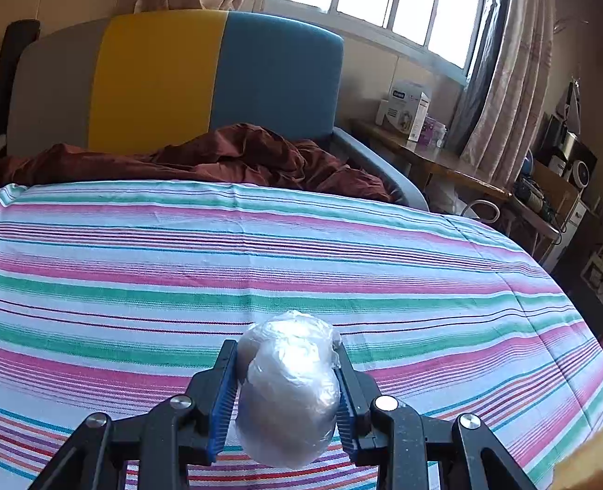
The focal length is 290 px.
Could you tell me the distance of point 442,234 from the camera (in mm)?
367

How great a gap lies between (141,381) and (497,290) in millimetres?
362

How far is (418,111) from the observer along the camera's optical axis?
94.1 cm

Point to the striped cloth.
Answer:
(189,273)

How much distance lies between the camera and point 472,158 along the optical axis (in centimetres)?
121.0

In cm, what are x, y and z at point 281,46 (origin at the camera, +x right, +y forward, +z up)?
(-4.7, 69.4, 58.6)

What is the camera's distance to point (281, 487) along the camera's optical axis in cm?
9.2

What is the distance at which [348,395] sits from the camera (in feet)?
0.26

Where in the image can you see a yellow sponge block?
(600, 464)

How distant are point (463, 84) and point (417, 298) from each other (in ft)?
4.93

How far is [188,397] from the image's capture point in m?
0.07

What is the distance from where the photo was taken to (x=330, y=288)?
0.22 metres

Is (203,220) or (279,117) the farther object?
(279,117)

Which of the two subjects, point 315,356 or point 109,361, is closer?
point 315,356

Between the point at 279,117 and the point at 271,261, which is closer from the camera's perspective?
the point at 271,261

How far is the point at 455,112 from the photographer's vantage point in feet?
4.02

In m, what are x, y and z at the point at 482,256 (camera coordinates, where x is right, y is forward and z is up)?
(0.260, 0.353, -0.010)

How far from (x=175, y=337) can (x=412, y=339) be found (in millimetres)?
161

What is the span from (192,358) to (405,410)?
4.51 inches
